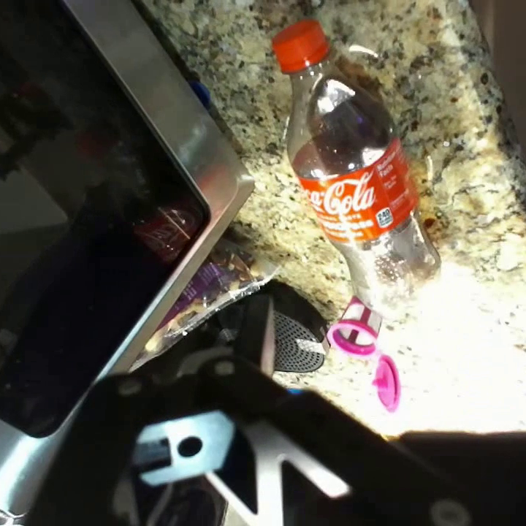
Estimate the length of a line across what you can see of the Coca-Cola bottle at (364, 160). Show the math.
Real size ~ 6.8 cm
Edges: (302, 189), (401, 143)
Size in the image = sqrt((401 - 302)**2 + (189 - 143)**2) = 109 px
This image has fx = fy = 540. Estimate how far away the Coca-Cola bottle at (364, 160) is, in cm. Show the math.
Distance from the camera = focal length * real size / size in the image = 540 * 6.8 / 109 = 33.7 cm
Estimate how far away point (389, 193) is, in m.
0.34
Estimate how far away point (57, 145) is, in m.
0.30
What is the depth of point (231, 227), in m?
0.51
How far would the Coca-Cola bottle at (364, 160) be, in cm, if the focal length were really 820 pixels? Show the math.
Distance from the camera = focal length * real size / size in the image = 820 * 6.8 / 109 = 51.2 cm
